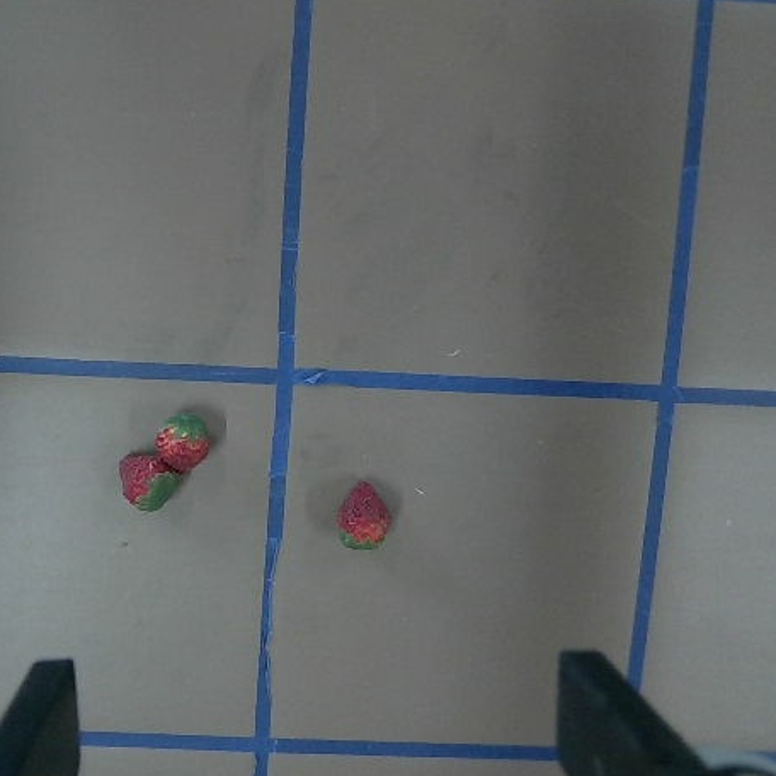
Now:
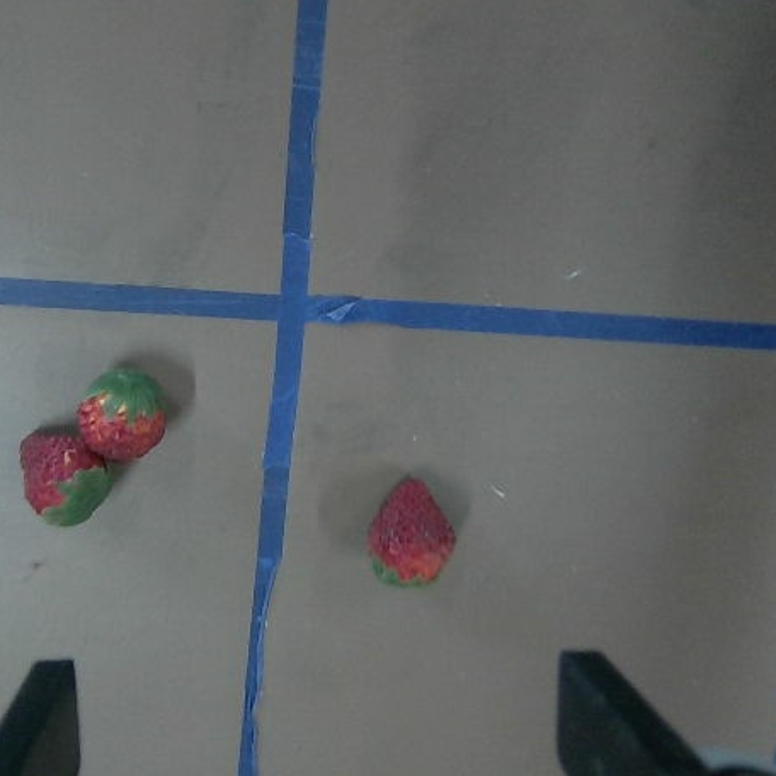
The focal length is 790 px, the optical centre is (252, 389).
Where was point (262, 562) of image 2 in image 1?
[270, 540]
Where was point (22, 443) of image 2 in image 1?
[121, 461]
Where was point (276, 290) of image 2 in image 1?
[275, 365]
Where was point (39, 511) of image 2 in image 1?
[132, 501]
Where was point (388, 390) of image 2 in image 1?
[346, 426]
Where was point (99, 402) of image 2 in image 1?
[170, 431]
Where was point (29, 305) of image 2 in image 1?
[127, 377]
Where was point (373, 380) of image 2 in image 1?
[336, 420]
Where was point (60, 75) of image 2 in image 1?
[148, 245]
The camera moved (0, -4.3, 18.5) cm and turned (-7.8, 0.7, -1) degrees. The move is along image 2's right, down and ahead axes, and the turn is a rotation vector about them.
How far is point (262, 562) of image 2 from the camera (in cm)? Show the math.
In image 1: (270, 540)
Lens distortion: small
With the camera's turn undone = (270, 540) rotated by (7.8, -0.7, 1) degrees = (258, 431)
Parallax in y = 431 - 562 = -131 px
Pixels from centre = 431 - 389 = 42 px
Depth = (focal length * move down - pixels from centre * move ahead) / parallax = (790 * (-4.3) - 42 * 18.5) / (-131) = (-3397 - 777) / (-131) = -4174 / (-131) = 31.9 cm
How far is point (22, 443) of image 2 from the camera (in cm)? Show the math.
In image 1: (121, 461)
Lens distortion: small
With the camera's turn undone = (121, 461) rotated by (7.8, -0.7, 1) degrees = (111, 351)
Parallax in y = 351 - 443 = -92 px
Pixels from centre = 351 - 389 = -38 px
Depth = (focal length * move down - pixels from centre * move ahead) / parallax = (790 * (-4.3) - (-38) * 18.5) / (-92) = (-3397 - (-703)) / (-92) = -2694 / (-92) = 29.3 cm
